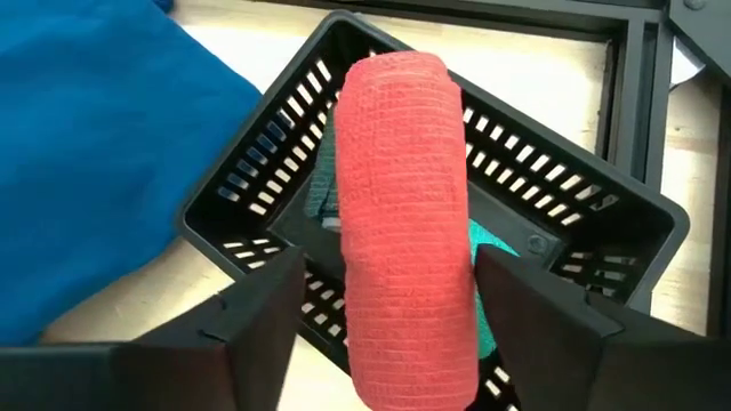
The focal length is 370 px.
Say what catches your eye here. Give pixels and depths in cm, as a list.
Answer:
- small black slotted crate (274, 160): 17.0 cm

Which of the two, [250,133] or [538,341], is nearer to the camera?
[538,341]

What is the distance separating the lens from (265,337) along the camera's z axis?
74 mm

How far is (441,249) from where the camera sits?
0.10 metres

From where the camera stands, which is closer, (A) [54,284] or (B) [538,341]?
(B) [538,341]

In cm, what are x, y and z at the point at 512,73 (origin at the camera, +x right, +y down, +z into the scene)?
(7.9, -6.9, 19.7)

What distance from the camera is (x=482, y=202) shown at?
0.18 m

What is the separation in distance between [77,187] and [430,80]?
6.50 inches

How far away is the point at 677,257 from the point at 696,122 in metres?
0.07

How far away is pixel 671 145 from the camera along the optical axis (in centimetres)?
18.0

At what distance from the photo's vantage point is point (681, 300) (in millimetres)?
167

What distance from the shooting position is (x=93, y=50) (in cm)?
18.4

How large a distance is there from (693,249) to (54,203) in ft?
0.96

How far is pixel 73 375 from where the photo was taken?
3.4cm

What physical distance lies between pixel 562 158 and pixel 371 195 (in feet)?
0.26

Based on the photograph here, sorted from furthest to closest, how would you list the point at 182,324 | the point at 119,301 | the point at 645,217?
the point at 119,301, the point at 645,217, the point at 182,324

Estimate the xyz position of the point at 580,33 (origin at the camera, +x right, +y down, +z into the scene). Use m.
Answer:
(0.113, -0.089, 0.191)

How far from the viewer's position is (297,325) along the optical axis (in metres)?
0.10
